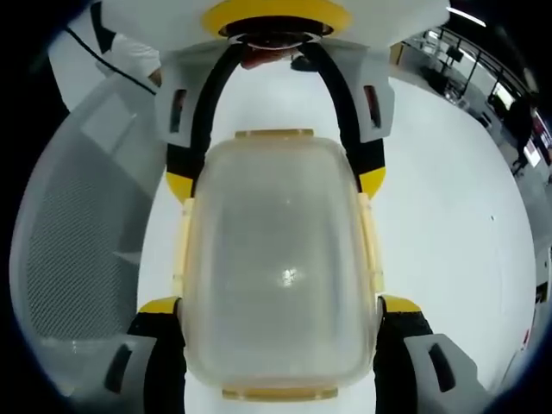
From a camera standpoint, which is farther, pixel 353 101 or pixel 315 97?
pixel 315 97

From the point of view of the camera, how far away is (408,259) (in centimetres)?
15.8

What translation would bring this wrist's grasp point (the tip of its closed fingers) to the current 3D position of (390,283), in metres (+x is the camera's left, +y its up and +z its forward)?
(-0.100, -0.015, 0.021)

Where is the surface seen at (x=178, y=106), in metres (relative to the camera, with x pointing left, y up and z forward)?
(0.053, 0.056, 0.074)

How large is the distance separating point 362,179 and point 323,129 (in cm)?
16.2

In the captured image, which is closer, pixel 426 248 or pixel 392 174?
pixel 426 248

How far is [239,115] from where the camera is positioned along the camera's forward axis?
0.848ft

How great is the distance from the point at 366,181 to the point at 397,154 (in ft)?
0.57

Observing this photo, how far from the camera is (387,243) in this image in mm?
167

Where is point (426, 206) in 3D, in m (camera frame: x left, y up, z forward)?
(-0.195, 0.008, 0.184)

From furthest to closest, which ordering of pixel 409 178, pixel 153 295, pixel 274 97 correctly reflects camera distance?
1. pixel 274 97
2. pixel 409 178
3. pixel 153 295

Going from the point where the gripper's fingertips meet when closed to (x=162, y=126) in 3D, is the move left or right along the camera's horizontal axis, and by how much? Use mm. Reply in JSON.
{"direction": "left", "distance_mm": 77}

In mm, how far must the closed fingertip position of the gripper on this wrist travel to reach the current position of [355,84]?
134

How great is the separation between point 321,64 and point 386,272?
0.594ft

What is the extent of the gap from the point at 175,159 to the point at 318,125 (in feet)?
0.70

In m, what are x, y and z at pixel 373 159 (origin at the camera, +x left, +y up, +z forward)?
(-0.059, 0.033, 0.100)

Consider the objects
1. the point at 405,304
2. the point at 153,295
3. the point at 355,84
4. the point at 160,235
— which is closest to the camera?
the point at 355,84

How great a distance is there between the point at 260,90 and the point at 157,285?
358mm

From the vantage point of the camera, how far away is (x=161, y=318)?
8.0 cm

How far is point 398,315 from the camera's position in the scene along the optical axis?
0.286 ft

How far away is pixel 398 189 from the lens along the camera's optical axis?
195mm

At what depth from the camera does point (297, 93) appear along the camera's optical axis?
0.943 feet

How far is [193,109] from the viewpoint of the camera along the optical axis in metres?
0.08

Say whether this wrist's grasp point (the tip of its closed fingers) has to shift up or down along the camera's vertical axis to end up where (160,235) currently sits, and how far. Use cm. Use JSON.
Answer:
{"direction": "up", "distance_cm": 2.9}

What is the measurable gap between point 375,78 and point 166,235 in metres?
0.23

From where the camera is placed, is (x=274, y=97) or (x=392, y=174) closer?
(x=392, y=174)

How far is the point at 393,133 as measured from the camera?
0.799 feet
